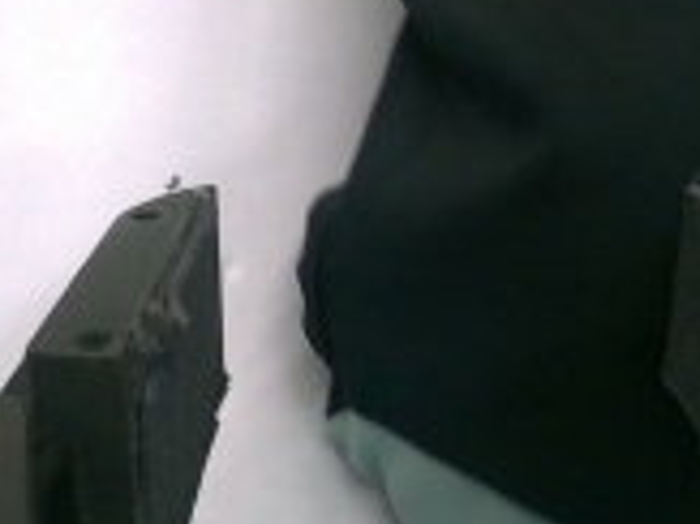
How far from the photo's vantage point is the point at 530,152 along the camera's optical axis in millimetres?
116

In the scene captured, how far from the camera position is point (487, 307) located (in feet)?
0.395

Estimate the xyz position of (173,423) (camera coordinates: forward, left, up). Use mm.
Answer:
(85, 16, -15)

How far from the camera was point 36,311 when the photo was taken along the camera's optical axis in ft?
0.521

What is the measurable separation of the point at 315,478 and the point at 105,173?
0.224ft

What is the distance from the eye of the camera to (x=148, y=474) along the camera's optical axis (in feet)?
0.250

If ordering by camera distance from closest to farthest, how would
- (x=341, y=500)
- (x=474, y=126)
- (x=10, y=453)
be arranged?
(x=10, y=453)
(x=474, y=126)
(x=341, y=500)

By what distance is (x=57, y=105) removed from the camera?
17.7cm

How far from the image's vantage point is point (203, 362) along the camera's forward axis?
0.314 ft

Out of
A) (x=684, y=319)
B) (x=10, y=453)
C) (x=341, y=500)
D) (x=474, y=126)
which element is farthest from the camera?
(x=341, y=500)

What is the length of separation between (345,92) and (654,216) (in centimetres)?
10.5

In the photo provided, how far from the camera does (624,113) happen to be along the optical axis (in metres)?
0.114

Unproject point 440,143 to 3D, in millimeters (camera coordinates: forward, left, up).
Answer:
(137, -13, 17)

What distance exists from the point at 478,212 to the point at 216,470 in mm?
68

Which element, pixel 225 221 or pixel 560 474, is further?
pixel 225 221

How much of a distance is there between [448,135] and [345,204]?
0.023 metres

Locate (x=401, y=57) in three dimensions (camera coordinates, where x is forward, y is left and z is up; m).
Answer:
(0.167, -0.009, 0.037)

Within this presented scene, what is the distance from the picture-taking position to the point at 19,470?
0.064 meters

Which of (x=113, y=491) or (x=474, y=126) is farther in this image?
(x=474, y=126)

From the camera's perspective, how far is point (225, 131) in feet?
0.611

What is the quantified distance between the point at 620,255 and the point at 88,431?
2.54 inches

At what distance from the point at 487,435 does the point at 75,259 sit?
0.079 meters

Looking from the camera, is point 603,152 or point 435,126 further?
point 435,126
